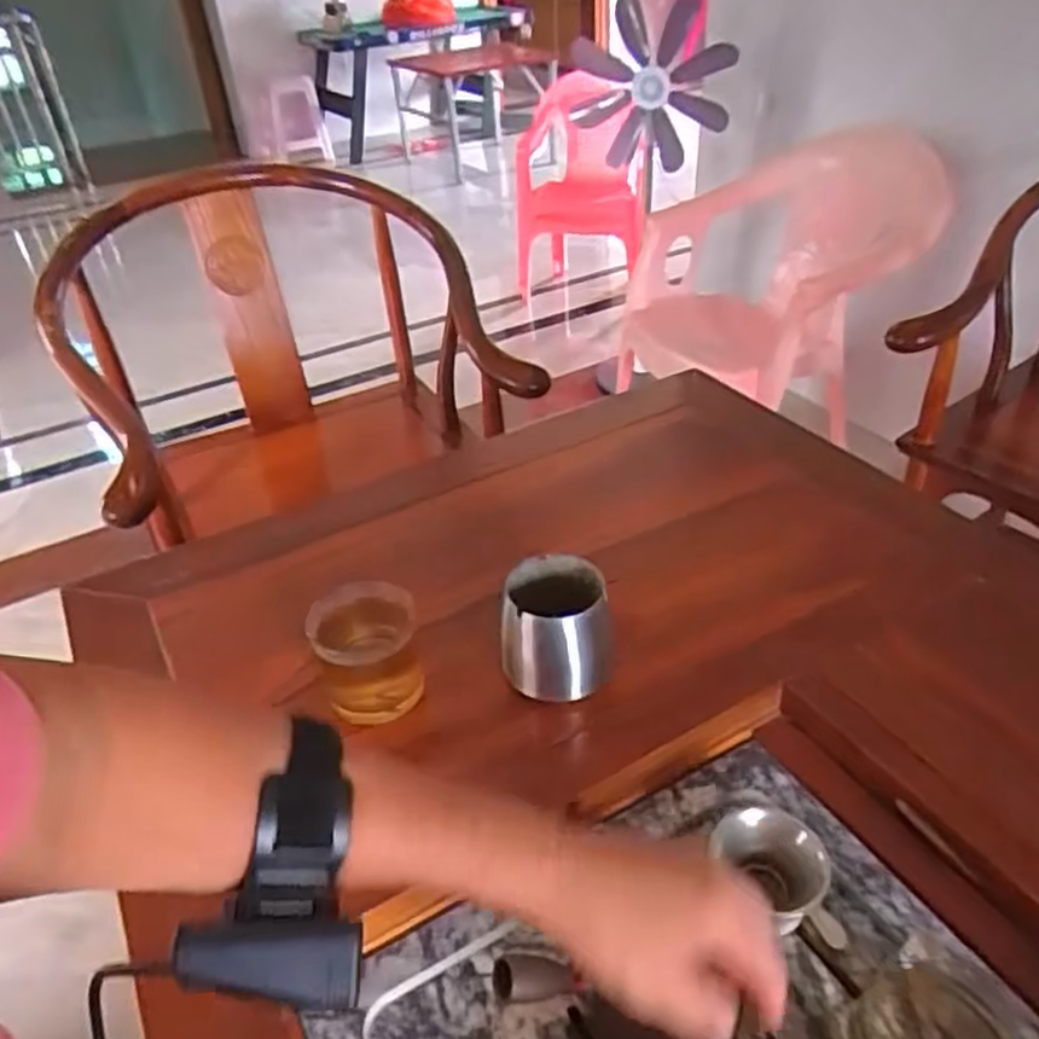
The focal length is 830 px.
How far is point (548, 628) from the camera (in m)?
0.597
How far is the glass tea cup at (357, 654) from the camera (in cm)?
63.1
